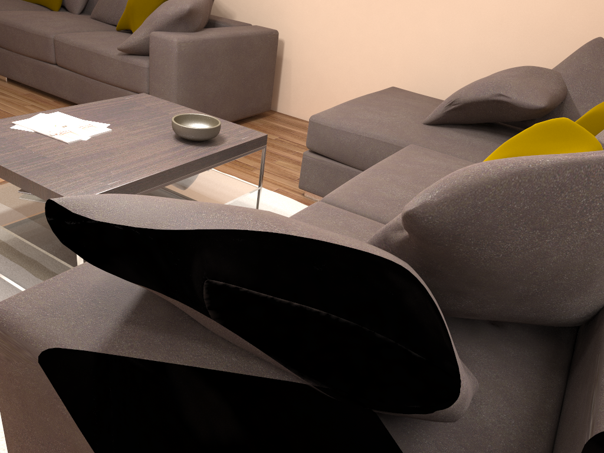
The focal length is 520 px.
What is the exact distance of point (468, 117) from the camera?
299 cm

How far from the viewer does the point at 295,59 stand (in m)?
4.67

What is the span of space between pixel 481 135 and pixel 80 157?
2118mm

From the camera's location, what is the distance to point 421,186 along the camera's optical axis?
2199 millimetres

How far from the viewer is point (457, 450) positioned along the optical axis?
1029mm

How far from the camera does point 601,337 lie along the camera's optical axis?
1136 mm

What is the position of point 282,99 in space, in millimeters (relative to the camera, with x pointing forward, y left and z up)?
(4889, 185, 1188)

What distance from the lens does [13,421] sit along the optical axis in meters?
1.01

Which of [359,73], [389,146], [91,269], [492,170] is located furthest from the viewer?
[359,73]

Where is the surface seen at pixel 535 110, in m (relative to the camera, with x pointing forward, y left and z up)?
(2.61, -1.16, 0.58)

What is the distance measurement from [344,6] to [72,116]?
265 centimetres

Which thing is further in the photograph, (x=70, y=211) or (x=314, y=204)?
(x=314, y=204)

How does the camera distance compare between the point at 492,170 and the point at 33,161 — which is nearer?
the point at 492,170

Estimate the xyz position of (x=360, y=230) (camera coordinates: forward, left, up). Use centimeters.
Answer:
(181, -20, -1)

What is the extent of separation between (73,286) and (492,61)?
11.9 ft

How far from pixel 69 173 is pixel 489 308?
1.51 metres

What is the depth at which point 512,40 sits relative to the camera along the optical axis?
3.72 m

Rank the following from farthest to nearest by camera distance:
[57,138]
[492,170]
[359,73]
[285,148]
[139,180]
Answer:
[359,73] > [285,148] > [57,138] > [139,180] > [492,170]

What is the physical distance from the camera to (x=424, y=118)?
314 cm

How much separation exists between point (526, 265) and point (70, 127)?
200 centimetres

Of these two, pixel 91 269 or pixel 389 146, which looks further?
pixel 389 146

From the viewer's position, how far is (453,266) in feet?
3.43

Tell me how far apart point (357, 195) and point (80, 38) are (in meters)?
3.07
